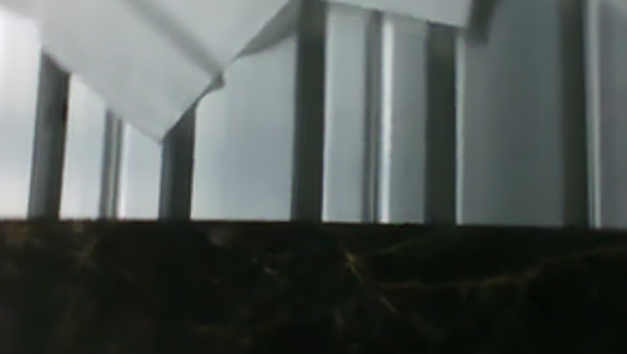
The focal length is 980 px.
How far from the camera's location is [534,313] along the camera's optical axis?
0.287m

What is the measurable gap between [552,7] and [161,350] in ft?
0.511

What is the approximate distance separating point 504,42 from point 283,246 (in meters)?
0.091

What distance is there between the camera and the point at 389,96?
0.296 m

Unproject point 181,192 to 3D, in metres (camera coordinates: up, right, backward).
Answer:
(-0.005, -0.040, -0.297)

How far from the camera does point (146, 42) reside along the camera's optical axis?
0.977 ft

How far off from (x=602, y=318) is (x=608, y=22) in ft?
0.287

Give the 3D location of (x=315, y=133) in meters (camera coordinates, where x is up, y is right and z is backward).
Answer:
(0.013, 0.001, -0.297)

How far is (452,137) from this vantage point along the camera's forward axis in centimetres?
29.4

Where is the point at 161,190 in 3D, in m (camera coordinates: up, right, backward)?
(-0.004, -0.046, -0.297)

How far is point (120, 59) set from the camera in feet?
0.980

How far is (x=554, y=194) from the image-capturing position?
291mm

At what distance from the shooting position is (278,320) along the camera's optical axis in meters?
0.291

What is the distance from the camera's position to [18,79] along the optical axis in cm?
30.3

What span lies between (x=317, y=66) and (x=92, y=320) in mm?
101

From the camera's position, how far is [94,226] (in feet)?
0.974

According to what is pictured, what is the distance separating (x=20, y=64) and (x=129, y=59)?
0.115 feet

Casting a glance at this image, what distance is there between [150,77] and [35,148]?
0.042 meters
